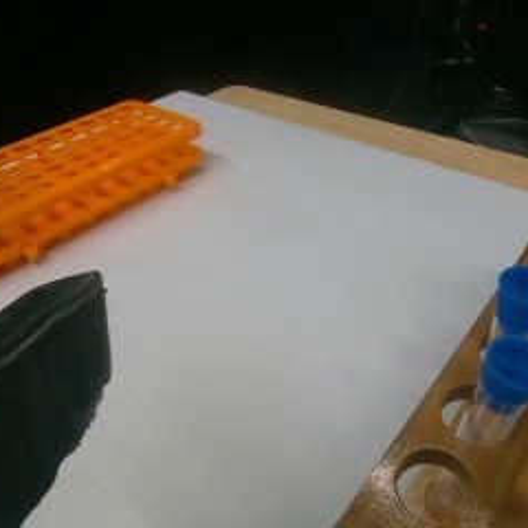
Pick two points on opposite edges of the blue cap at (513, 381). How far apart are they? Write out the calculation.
Actual size ≈ 1.8 cm
Edge pixels: (508, 404), (524, 339)
Size in pixels = √((524 − 508)² + (404 − 339)²) = 67 px
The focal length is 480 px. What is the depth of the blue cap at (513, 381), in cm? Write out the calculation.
Distance from the camera = focal length × actual size ÷ size in pixels = 480 × 1.8 ÷ 67 = 12.9 cm
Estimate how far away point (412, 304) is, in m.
0.313
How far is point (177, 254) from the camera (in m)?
0.375
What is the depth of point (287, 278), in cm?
34.3
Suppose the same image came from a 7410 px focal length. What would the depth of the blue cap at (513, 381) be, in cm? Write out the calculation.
Distance from the camera = focal length × actual size ÷ size in pixels = 7410 × 1.8 ÷ 67 = 199.1 cm
